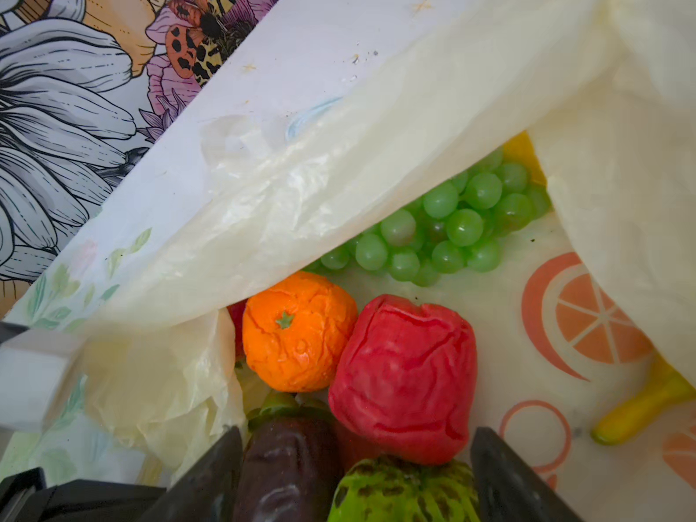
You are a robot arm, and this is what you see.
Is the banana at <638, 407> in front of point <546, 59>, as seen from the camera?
no
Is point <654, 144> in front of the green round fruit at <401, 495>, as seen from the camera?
yes
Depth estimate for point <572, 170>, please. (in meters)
0.098 m
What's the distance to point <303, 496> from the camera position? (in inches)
4.8 in
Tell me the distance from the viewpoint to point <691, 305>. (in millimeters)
87 mm
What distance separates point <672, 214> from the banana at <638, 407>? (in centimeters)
9.1 cm
